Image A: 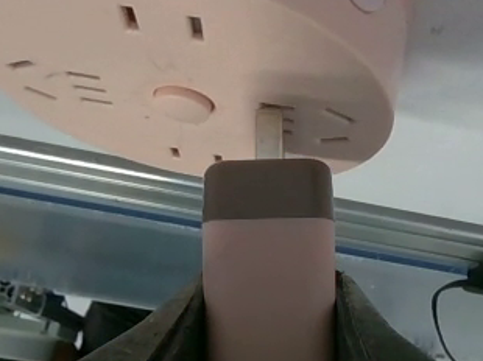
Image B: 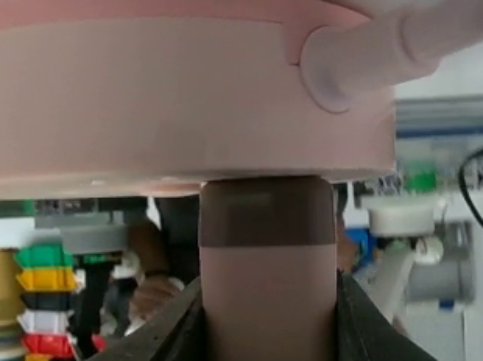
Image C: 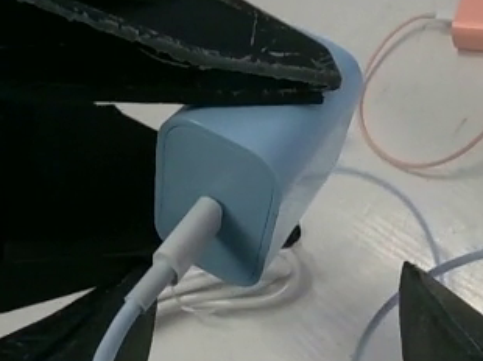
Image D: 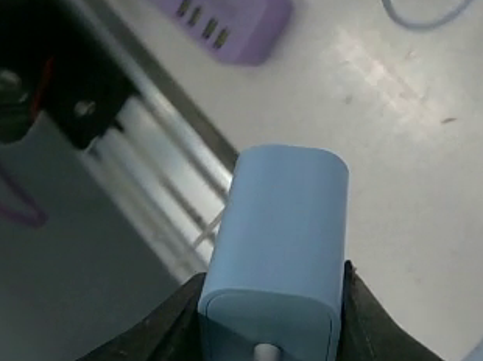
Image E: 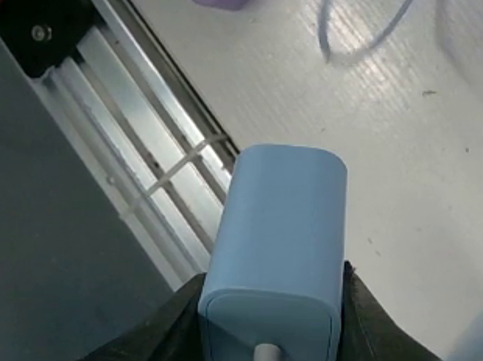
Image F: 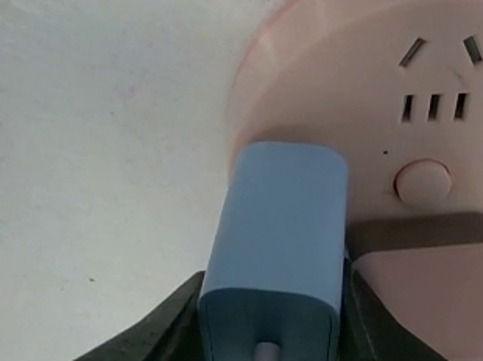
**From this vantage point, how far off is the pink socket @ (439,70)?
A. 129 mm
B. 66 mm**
A.

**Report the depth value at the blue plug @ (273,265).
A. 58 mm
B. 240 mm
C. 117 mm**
C.

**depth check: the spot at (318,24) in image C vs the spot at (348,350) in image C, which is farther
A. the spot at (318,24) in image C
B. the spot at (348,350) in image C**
A.

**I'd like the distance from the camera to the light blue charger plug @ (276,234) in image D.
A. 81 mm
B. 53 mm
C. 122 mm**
C.

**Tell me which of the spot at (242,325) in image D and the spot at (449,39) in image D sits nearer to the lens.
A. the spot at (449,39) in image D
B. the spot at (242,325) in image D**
B.

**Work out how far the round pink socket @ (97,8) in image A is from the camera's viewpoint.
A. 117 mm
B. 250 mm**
A.

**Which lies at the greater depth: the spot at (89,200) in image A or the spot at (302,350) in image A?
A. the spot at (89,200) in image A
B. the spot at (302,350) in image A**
A.

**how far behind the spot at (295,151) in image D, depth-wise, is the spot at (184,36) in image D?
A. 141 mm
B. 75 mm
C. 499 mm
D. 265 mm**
D.

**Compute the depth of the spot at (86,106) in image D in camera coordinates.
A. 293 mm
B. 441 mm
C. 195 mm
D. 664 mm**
B.

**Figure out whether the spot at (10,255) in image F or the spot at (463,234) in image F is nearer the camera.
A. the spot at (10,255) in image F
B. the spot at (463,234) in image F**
B.

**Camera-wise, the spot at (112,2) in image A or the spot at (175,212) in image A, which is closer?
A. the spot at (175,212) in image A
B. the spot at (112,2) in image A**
B.

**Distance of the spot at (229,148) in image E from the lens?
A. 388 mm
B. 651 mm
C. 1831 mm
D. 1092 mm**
A.

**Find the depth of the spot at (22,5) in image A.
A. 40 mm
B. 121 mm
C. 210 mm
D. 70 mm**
B.

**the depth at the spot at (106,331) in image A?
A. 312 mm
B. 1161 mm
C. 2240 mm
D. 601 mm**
B.

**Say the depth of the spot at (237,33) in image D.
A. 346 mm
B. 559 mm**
A.

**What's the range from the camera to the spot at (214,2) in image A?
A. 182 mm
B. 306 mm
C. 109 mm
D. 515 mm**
C.

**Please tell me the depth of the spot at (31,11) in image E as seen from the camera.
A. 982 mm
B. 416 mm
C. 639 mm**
B.

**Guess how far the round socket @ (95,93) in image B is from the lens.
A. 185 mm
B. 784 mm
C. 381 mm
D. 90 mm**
D.

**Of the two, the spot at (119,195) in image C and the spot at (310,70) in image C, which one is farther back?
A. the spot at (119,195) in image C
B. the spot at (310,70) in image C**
A.

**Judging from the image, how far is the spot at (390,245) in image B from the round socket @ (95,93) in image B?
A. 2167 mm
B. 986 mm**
B.

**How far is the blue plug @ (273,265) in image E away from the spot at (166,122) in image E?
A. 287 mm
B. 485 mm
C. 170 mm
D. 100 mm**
A.

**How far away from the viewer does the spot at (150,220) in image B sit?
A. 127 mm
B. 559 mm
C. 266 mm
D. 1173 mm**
D.

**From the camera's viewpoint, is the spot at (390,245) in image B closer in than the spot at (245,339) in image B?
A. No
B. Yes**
A.

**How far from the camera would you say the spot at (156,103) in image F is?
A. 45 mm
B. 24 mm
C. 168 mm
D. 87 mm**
C.

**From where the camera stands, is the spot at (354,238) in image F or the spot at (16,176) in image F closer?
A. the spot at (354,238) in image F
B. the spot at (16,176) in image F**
A.

